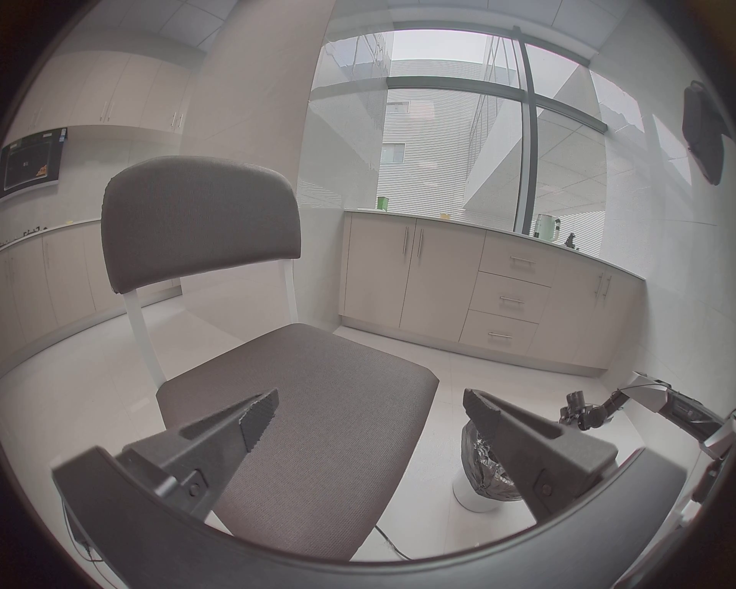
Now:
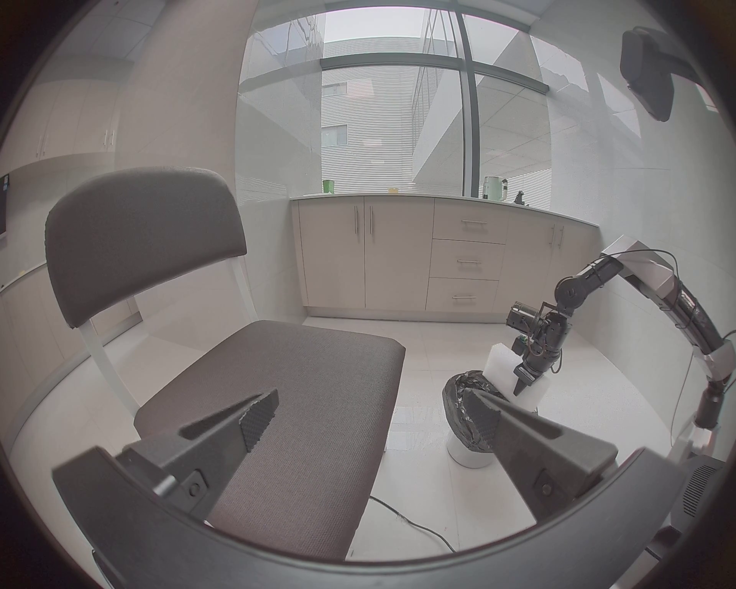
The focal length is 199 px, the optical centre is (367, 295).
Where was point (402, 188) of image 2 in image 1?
[453, 214]
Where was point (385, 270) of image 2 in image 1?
[425, 294]
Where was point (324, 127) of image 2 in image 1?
[383, 144]
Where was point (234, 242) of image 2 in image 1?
[290, 245]
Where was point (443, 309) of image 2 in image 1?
[477, 343]
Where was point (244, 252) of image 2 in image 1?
[298, 256]
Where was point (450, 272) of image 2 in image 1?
[490, 307]
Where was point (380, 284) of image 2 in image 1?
[418, 307]
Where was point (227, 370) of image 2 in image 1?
[261, 366]
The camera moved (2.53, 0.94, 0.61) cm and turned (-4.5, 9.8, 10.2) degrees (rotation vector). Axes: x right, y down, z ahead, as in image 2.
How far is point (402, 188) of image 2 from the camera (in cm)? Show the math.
Same point in image 1: (453, 214)
Lens distortion: too large to triangulate
Depth by eye ≈ 144.3 cm
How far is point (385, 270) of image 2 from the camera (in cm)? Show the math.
Same point in image 1: (425, 294)
Lens distortion: small
Without the rotation = (425, 294) rotated by (4.5, -9.8, -10.2) degrees = (387, 272)
Parallax in x = 387 - 385 = 2 px, too small to triangulate
Depth by eye ≈ 113.8 cm
